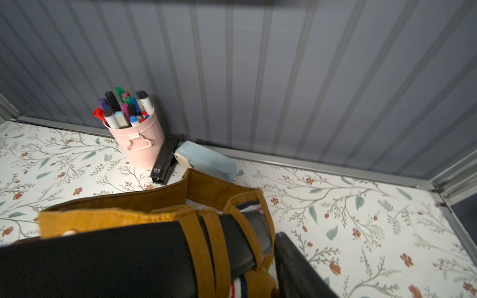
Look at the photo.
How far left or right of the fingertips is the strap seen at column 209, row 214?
left 1.1 cm

